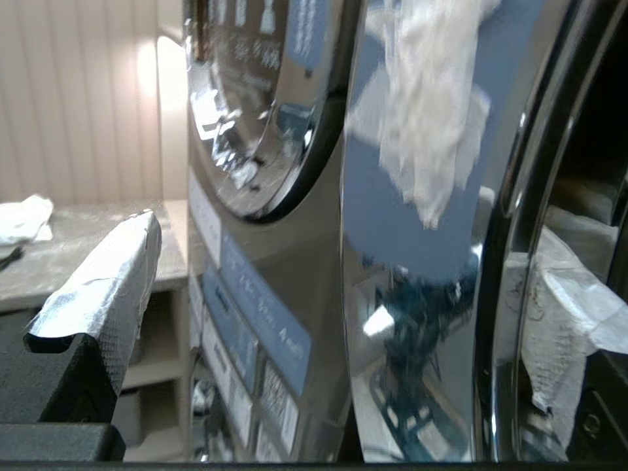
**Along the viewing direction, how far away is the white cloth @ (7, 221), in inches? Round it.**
Somewhere near 46 inches.

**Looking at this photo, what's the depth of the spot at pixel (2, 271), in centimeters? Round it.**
Around 98 centimeters.

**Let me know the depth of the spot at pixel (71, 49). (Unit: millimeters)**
Estimated at 1210 millimeters.

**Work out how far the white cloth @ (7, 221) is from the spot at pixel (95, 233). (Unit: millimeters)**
About 236 millimeters apart.

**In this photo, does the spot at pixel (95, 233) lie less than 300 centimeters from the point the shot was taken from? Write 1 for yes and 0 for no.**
1

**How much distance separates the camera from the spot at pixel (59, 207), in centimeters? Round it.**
Roughly 138 centimeters from the viewpoint.

